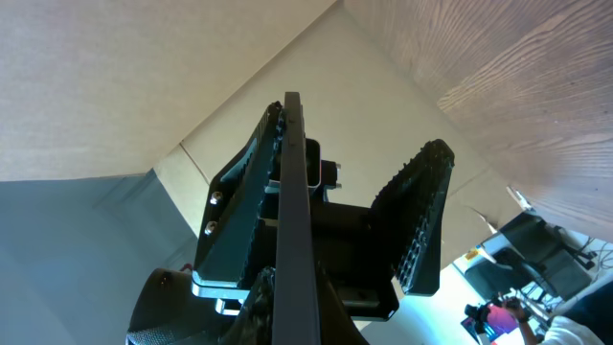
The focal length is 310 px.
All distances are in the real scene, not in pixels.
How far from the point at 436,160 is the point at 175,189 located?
3.980 feet

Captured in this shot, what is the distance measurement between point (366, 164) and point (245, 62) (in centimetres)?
52.7

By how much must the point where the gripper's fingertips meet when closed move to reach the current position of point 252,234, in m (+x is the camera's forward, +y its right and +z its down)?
(0.041, -0.022, -0.007)

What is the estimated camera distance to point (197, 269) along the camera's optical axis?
13.7 cm

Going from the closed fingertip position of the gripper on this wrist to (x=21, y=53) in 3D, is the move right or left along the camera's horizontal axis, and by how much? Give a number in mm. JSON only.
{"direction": "left", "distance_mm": 409}

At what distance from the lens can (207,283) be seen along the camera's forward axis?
138 mm

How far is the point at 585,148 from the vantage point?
52.2 cm

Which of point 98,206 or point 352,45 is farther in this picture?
point 98,206

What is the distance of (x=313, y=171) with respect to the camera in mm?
234

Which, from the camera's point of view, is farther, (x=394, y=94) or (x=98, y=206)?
(x=98, y=206)

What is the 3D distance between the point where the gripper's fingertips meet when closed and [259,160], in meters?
0.055

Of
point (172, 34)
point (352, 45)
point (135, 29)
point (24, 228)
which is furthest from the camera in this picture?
point (24, 228)

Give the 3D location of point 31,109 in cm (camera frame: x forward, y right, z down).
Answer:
(55.1, -48.8, -11.0)

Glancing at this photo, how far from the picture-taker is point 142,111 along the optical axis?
2.582 ft

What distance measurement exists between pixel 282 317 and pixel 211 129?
115.5 centimetres

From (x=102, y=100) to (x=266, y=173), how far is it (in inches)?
26.48

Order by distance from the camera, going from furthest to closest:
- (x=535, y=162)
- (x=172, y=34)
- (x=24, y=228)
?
1. (x=24, y=228)
2. (x=535, y=162)
3. (x=172, y=34)

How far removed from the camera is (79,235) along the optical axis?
3.076 meters

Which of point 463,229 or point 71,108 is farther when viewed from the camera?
point 463,229

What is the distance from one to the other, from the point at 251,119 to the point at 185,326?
96.2 cm

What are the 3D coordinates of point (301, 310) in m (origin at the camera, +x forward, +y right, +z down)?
(0.063, -0.001, 0.029)

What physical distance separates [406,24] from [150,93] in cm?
61.6

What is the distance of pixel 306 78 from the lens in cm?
106.3

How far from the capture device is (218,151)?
1.163 metres

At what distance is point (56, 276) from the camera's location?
272.6 centimetres

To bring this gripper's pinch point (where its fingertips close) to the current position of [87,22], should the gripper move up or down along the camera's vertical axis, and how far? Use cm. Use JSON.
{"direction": "up", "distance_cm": 25.7}

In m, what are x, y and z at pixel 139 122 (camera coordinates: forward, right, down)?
(0.825, -0.439, -0.131)
